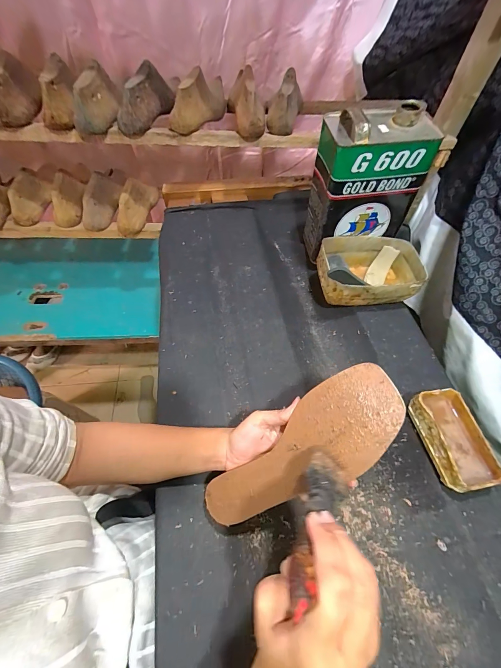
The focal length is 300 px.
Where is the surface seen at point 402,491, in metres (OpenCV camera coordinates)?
(0.208, 0.216, 0.413)

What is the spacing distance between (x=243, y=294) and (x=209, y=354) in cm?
14.6

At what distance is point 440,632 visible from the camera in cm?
34.2

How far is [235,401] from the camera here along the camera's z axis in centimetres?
46.2

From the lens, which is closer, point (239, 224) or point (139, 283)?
point (239, 224)

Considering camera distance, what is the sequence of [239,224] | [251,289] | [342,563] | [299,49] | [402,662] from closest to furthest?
[342,563], [402,662], [251,289], [239,224], [299,49]

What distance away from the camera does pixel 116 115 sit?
0.541 metres

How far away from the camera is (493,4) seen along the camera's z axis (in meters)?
0.493

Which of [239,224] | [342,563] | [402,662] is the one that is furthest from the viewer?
[239,224]

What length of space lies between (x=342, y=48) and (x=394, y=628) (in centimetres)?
123.3

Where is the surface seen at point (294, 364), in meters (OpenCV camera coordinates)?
(0.074, 0.050, 0.502)

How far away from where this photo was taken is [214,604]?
323mm

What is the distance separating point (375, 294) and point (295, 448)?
1.095 feet

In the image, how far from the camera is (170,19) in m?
0.702

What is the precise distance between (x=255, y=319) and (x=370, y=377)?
0.923 feet

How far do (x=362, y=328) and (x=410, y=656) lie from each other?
1.394 feet

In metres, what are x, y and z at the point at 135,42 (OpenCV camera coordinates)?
(-0.288, -0.730, 0.752)

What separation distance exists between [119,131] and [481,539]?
32.67 inches

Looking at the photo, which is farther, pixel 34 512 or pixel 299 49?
pixel 299 49

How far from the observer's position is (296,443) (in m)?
0.309

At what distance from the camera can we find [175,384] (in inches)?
18.31

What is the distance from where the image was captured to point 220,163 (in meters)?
1.054

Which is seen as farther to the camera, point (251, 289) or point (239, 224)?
point (239, 224)
